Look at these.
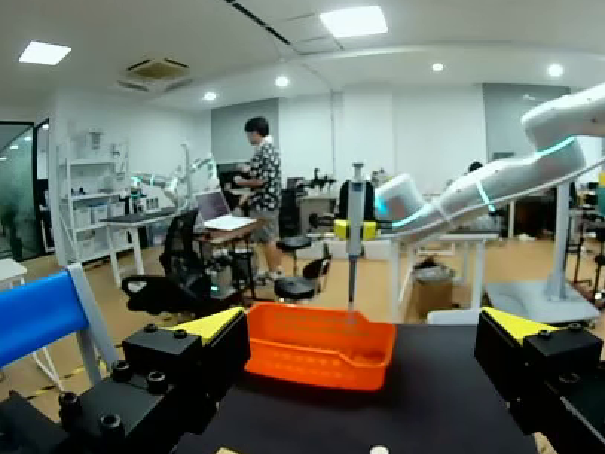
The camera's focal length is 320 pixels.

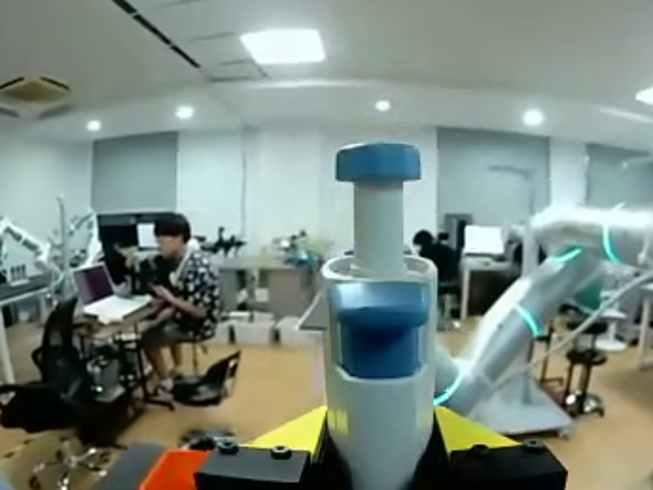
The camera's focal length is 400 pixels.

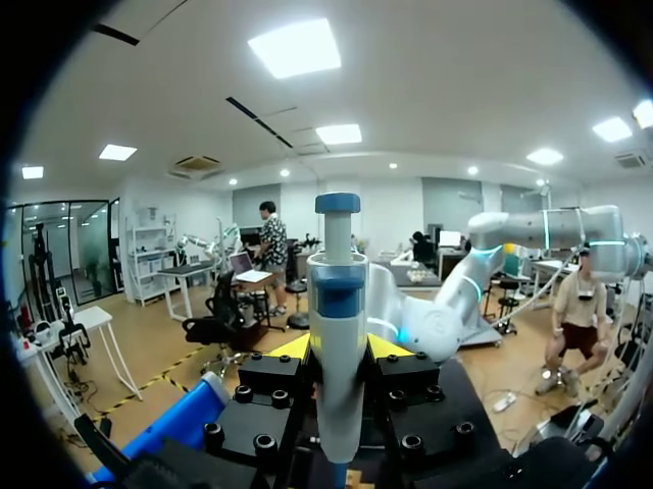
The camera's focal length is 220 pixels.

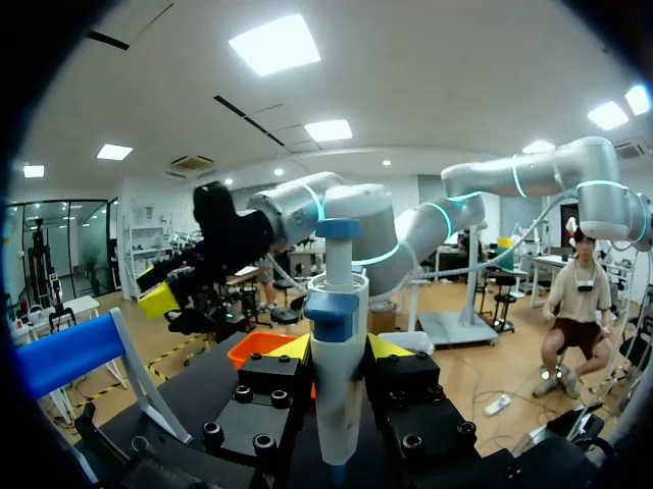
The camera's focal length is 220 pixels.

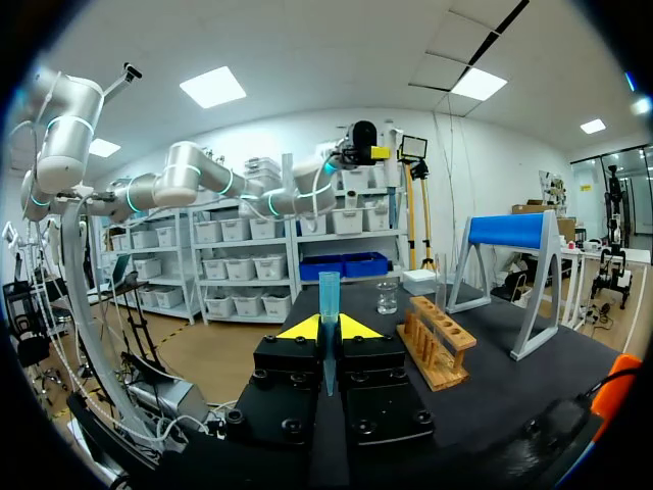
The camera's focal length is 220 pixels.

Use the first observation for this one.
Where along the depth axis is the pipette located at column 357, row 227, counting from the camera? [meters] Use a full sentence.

In camera coordinates, the pipette located at column 357, row 227 has a depth of 0.49 m.

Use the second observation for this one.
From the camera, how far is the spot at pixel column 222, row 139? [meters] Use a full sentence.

Measured from the camera, the spot at pixel column 222, row 139 is 5.49 m away.

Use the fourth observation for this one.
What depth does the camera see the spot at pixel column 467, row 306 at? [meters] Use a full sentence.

From where the picture was taken, the spot at pixel column 467, row 306 is about 2.01 m away.

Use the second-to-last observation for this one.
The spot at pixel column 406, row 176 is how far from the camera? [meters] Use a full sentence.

The distance between the lens and the spot at pixel column 406, row 176 is 4.95 m.

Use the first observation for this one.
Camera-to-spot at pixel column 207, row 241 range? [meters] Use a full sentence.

Seen from the camera, the spot at pixel column 207, row 241 lies at a depth of 1.93 m.

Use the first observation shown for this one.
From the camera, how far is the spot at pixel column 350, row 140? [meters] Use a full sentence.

The spot at pixel column 350, row 140 appears at a camera distance of 5.21 m.

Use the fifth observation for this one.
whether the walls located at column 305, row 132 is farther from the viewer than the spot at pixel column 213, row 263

Yes

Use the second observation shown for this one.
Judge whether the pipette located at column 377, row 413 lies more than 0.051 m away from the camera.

Yes

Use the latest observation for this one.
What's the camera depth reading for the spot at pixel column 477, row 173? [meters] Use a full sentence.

The range from the camera to the spot at pixel column 477, row 173 is 2.53 m.

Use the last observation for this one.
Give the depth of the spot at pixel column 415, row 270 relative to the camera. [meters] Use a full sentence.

Seen from the camera, the spot at pixel column 415, row 270 lies at a depth of 0.82 m.

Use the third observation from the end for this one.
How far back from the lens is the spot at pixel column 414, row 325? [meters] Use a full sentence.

Along the camera's viewing axis, the spot at pixel column 414, row 325 is 0.29 m out.

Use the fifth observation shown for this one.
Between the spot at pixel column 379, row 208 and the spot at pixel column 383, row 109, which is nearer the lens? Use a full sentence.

Between the spot at pixel column 383, row 109 and the spot at pixel column 379, row 208, the one that comes first in depth is the spot at pixel column 379, row 208.

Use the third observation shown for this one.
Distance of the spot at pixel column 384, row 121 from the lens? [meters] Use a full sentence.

The camera's distance to the spot at pixel column 384, row 121 comes out to 2.41 m.

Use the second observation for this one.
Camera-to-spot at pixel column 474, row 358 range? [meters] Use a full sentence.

The camera's distance to the spot at pixel column 474, row 358 comes out to 0.63 m.

